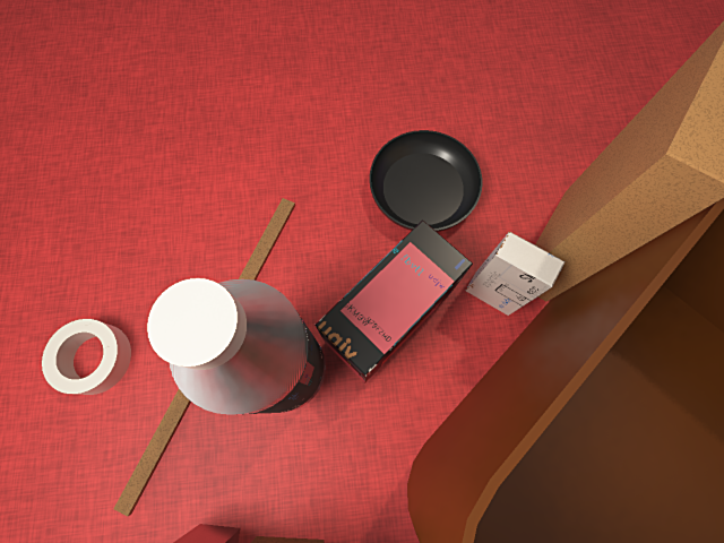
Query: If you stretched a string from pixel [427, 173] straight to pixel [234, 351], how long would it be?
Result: ~25.0cm.
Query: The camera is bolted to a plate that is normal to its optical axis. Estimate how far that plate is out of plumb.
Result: ~73°.
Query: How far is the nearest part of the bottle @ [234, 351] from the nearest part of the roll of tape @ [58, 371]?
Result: ~8.0cm.
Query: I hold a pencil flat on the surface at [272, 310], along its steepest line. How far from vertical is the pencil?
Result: ~27°.
